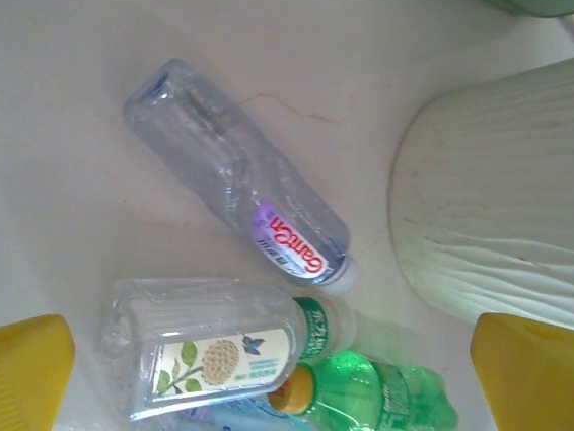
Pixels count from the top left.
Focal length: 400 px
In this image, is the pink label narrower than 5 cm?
Yes

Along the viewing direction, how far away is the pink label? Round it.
23 cm

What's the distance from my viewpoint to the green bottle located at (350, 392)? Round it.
27 cm

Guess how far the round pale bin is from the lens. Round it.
26 cm

